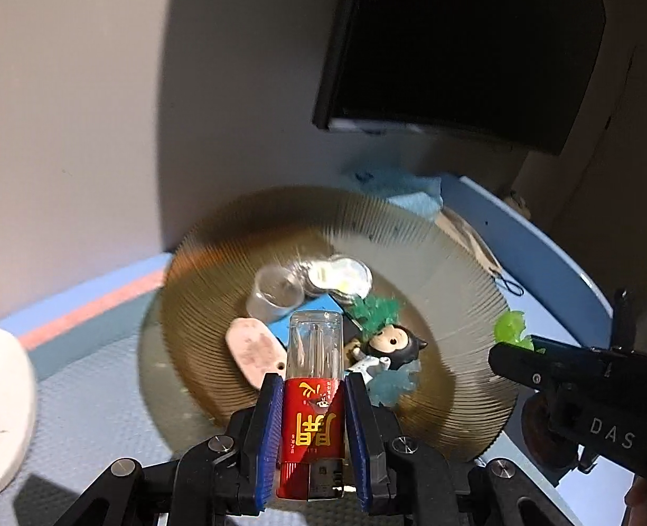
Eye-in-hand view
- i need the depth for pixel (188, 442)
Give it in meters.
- 0.178 meters.
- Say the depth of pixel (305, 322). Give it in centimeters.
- 12.6 centimeters.
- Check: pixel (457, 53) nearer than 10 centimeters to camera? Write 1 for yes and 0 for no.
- 0
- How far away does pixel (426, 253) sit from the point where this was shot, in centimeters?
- 32.1 centimeters.
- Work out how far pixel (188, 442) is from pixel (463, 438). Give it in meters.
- 0.184 meters.
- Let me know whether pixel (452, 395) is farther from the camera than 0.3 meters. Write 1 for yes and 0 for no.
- 0
